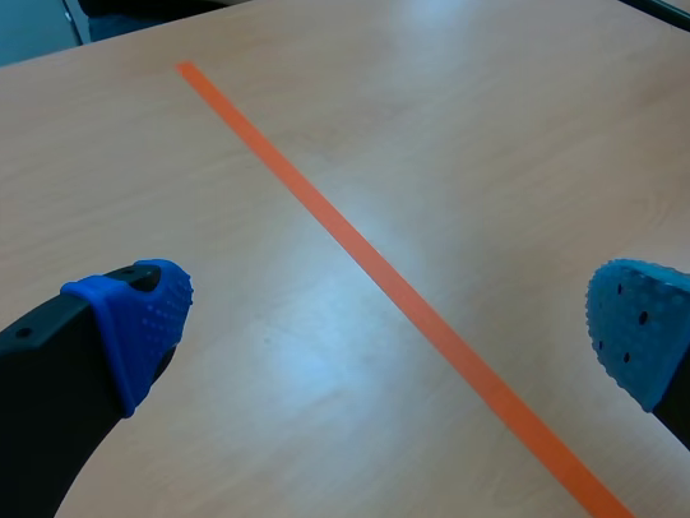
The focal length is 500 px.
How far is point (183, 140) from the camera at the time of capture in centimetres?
44.7

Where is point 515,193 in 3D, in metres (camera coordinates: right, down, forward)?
(0.145, -0.056, 0.423)

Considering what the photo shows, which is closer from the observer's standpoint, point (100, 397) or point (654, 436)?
point (100, 397)

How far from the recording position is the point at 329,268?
0.370 metres

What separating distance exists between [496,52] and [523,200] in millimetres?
222

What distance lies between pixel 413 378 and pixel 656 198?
278mm

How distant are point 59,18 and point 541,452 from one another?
1094mm

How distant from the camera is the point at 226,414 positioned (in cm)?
30.3

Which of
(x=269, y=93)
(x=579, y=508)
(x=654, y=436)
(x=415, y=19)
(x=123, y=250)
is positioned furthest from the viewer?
(x=415, y=19)

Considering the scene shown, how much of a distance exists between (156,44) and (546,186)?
0.425m

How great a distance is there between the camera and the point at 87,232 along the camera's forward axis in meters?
0.382

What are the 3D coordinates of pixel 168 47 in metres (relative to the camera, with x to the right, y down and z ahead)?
(-0.187, -0.225, 0.532)

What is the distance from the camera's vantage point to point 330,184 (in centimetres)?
42.1

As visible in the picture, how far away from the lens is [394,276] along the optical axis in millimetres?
368

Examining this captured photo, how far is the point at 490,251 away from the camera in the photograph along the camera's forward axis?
38.5 centimetres

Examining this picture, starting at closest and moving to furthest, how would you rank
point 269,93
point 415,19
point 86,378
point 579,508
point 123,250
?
point 86,378, point 579,508, point 123,250, point 269,93, point 415,19

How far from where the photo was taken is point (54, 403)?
0.240ft

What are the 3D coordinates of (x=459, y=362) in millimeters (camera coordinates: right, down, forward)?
(75, 68, 329)

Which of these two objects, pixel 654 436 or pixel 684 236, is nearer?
pixel 654 436

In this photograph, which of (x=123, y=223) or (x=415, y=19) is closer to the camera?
(x=123, y=223)

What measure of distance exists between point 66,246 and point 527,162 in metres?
0.385

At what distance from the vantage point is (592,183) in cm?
43.3

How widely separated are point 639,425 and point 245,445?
0.242 m
